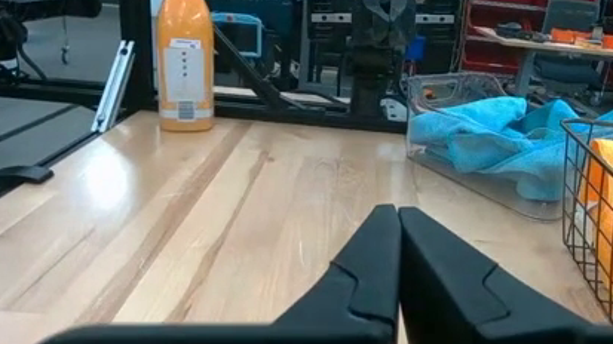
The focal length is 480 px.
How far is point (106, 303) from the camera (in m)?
0.340
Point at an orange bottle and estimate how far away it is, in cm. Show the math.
Pixel: (184, 24)
Endpoints: (158, 37), (212, 37)
Size in pixels = 212 − 158 = 54 px
Real size ≈ 7.0 cm
Depth = focal length × real size ÷ size in pixels = 480 × 7.0 ÷ 54 = 62.2 cm
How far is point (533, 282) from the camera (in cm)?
41.2
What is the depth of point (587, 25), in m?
3.309
